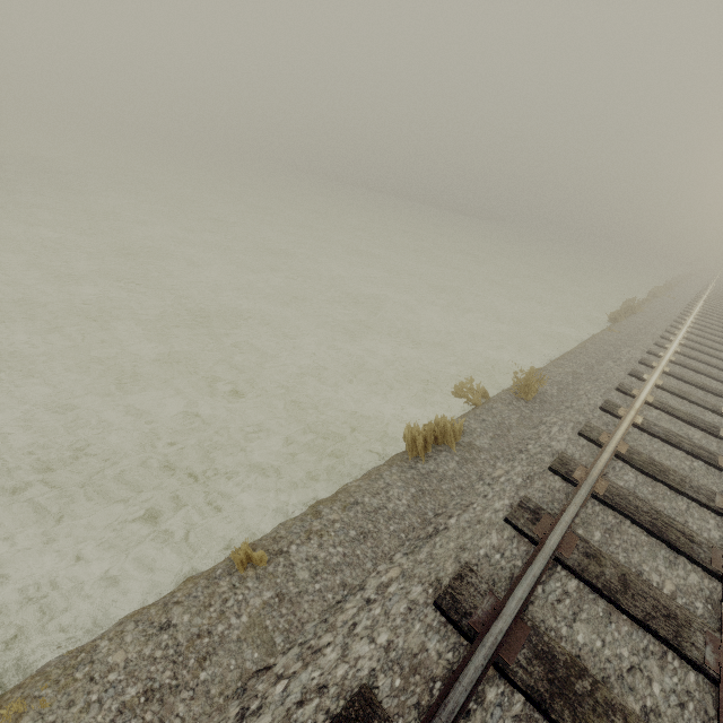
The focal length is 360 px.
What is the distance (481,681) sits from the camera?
8.61 ft

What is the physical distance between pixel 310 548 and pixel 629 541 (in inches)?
145

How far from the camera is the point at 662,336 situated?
12773 mm

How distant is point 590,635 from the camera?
3.16m

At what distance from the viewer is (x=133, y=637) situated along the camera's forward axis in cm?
267

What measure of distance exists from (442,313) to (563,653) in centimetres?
1218

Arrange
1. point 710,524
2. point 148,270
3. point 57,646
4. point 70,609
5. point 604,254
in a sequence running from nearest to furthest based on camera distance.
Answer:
point 57,646, point 70,609, point 710,524, point 148,270, point 604,254

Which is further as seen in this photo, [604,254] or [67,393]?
[604,254]

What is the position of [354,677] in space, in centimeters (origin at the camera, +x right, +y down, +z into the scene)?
(-5, 223, 256)

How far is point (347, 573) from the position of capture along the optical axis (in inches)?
131

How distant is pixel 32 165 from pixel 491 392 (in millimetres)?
27555

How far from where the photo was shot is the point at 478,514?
4090 millimetres

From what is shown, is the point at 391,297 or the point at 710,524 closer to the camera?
the point at 710,524

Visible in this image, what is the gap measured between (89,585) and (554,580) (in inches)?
188

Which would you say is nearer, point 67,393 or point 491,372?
point 67,393

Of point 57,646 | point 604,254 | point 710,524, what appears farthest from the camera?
point 604,254

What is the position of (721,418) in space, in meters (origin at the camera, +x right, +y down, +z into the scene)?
(7.74, 1.23, 7.78)

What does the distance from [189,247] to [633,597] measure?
1610 cm

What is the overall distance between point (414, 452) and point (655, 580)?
9.36 feet

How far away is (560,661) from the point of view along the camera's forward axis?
9.41 ft

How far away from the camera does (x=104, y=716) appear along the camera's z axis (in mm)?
2242

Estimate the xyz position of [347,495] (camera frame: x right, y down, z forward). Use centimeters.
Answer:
(-16, 156, 422)

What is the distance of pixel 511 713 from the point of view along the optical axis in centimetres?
257
